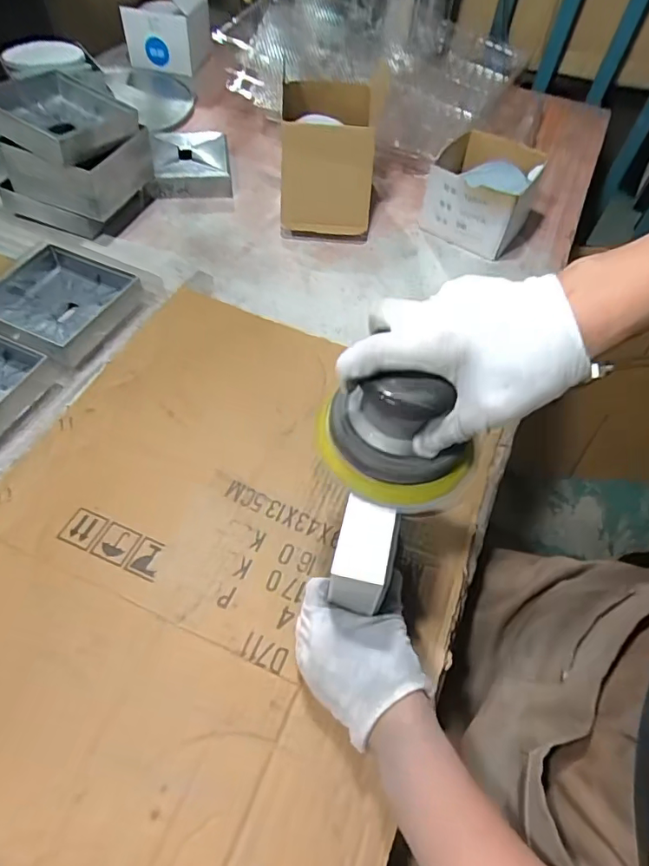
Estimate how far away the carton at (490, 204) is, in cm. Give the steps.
Opposite edges: (498, 136), (459, 248)
Physical size ≈ 17.4 cm
Apparent size = √((498 − 459)² + (248 − 136)²) = 119 px
Focal length ≈ 500 px
Depth = focal length × physical size ÷ apparent size = 500 × 17.4 ÷ 119 = 73.1 cm
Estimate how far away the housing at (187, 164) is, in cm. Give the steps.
Opposite edges: (153, 165), (230, 165)
Physical size ≈ 12.5 cm
Apparent size = 230 − 153 = 77 px
Depth = focal length × physical size ÷ apparent size = 500 × 12.5 ÷ 77 = 81.2 cm
